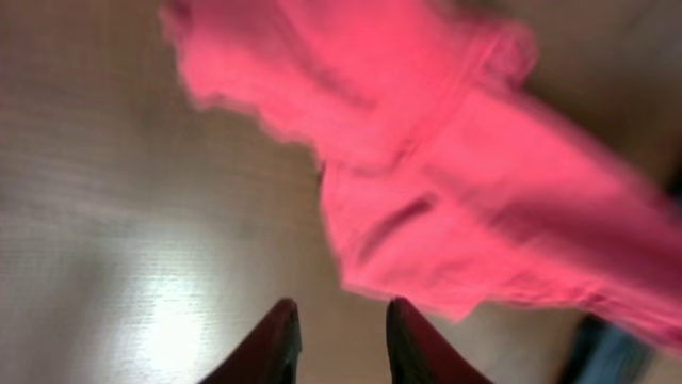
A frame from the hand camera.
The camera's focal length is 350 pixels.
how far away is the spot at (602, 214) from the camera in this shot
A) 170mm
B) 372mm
B

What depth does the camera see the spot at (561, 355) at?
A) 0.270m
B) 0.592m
B

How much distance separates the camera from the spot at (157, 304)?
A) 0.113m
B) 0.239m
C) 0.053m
B

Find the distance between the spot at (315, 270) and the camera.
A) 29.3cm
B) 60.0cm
A

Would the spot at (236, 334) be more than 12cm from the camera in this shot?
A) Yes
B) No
A

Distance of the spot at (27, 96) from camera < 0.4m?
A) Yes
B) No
A

